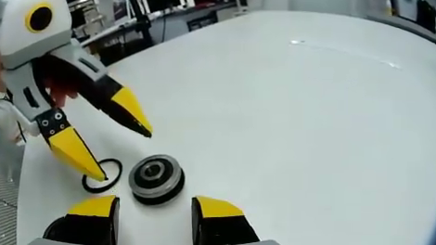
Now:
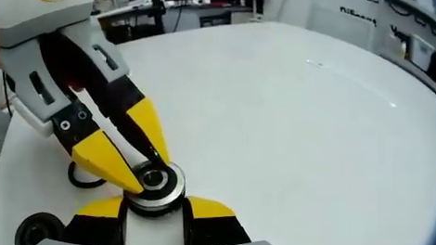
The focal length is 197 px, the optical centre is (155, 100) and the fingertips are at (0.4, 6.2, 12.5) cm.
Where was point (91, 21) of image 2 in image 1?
[72, 43]
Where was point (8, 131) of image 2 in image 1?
[24, 158]
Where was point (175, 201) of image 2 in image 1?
[174, 188]
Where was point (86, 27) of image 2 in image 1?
[70, 47]
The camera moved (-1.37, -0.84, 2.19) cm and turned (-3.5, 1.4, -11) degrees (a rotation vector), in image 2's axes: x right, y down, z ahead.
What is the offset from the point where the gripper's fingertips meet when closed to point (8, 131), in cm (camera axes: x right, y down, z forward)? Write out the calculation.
Same point in image 1: (24, 158)
Lens distortion: too large to triangulate
Depth ≈ 22.0 cm
Right of the camera ≈ -20.8 cm
Down from the camera ≈ 4.4 cm
From the fingertips = (right, down, depth) − fingertips = (-20.8, 4.4, 22.0) − (0.4, 6.2, 12.5) = (-21.2, -1.8, 9.5) cm
Would the fingertips close on that exact spot? no
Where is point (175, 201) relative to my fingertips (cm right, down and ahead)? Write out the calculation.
Same point in image 1: (174, 188)
Lens distortion: too large to triangulate
Depth ≈ 11.1 cm
Right of the camera ≈ 1.3 cm
Down from the camera ≈ 6.3 cm
From the fingertips = (right, down, depth) − fingertips = (1.3, 6.3, 11.1) − (0.4, 6.2, 12.5) = (0.9, 0.1, -1.4) cm
Would the fingertips close on that exact spot? yes
